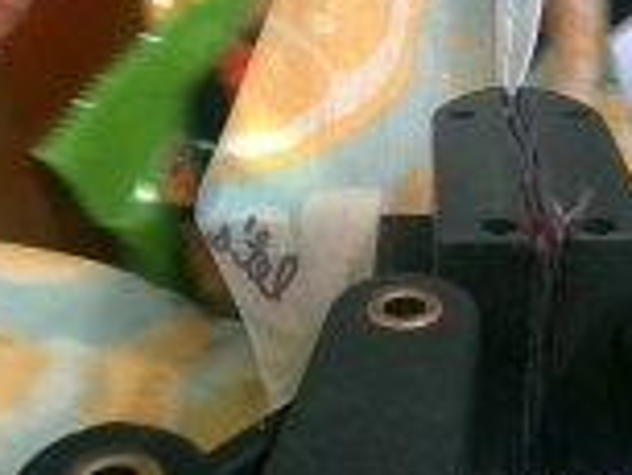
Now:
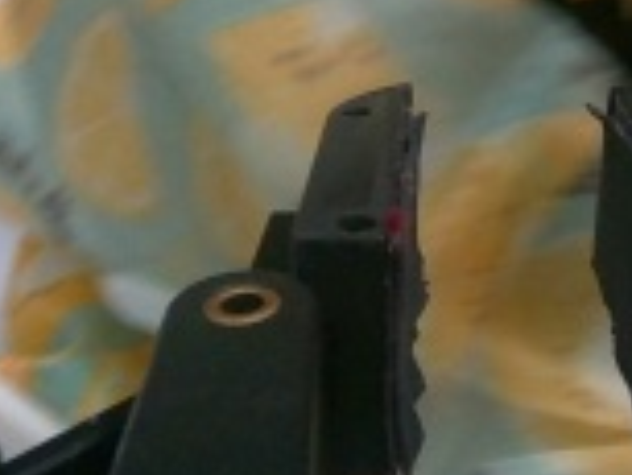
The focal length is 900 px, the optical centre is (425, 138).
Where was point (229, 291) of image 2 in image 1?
on the gripper
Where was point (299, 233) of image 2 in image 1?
on the gripper
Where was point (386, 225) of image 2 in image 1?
on the gripper
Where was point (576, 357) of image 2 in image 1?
out of view
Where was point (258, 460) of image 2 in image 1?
on the gripper
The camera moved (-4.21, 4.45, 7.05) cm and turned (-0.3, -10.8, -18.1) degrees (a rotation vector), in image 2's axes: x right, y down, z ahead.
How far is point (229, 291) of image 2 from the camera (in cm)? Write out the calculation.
Same point in image 1: it moves with the camera, so can't triangulate
Depth by eye ≈ 7.2 cm
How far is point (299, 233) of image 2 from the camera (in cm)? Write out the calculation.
Same point in image 1: it moves with the camera, so can't triangulate
Depth by eye ≈ 7.4 cm
